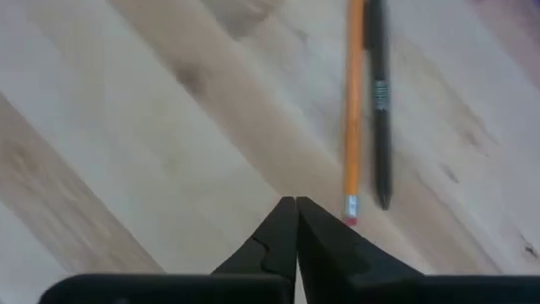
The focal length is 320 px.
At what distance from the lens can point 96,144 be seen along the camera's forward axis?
20.1cm

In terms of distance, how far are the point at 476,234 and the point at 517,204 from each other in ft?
0.113

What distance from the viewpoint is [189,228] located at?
0.205m

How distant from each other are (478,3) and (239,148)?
18.1 cm

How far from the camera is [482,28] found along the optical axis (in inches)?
8.30

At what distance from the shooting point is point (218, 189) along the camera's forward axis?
20.5cm

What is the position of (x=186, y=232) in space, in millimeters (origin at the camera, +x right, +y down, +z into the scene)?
(-53, 51, 205)

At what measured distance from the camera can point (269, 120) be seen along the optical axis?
0.676 feet

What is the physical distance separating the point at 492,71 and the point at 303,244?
0.655 ft

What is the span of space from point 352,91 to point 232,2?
0.094 m

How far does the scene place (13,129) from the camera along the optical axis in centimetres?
19.8

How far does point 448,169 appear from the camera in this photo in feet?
0.696

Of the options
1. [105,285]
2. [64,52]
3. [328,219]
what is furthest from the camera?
[64,52]

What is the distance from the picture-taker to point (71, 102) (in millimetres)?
200

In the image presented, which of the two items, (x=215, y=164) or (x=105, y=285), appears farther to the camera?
(x=215, y=164)

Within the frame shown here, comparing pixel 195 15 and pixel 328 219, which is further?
pixel 195 15

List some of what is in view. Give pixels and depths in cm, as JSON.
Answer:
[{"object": "thin orange pencil", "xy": [355, 93], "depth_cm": 20.5}]

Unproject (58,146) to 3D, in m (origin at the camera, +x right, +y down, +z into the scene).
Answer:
(-0.133, -0.004, 0.200)
